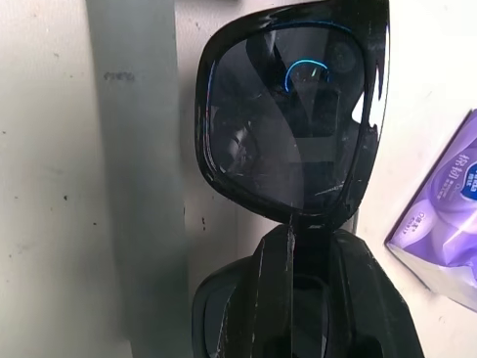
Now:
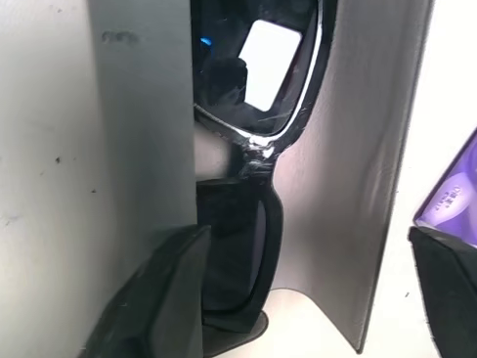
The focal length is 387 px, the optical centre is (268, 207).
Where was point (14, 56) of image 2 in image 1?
[33, 113]
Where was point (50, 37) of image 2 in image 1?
[62, 97]
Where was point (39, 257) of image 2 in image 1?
[46, 281]
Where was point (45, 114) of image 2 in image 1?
[56, 160]
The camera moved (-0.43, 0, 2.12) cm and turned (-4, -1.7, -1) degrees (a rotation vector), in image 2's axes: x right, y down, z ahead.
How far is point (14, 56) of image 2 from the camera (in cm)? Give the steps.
Same point in image 1: (33, 113)
Lens distortion: small
With the camera's turn undone = (33, 113) rotated by (4, 1.7, 1) degrees = (46, 82)
Disparity in x = 46 - 14 = 32 px
Pixels from centre = 46 - 268 = -222 px
Depth = (focal length * move right - pixels from centre * move ahead) / disparity = (387 * (-0.43) - (-222) * 2.12) / 32 = (-166.41 - (-470.64)) / 32 = 304.23 / 32 = 9.5 cm
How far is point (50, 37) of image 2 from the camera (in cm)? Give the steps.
Same point in image 1: (62, 97)
Lens distortion: small
With the camera's turn undone = (62, 97) rotated by (4, 1.7, 1) degrees = (74, 66)
Disparity in y = 66 - 37 = 29 px
Pixels from centre = 66 - 207 = -141 px
Depth = (focal length * move down - pixels from centre * move ahead) / disparity = (387 * 0 - (-141) * 2.12) / 29 = (0 - (-298.92)) / 29 = 298.92 / 29 = 10.3 cm
